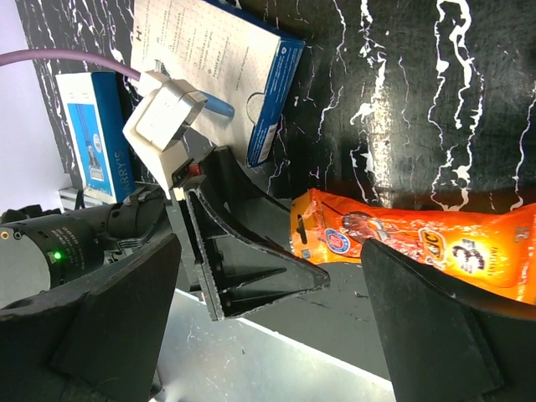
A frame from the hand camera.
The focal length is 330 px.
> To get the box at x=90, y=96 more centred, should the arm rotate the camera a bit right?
no
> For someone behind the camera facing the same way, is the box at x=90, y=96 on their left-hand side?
yes
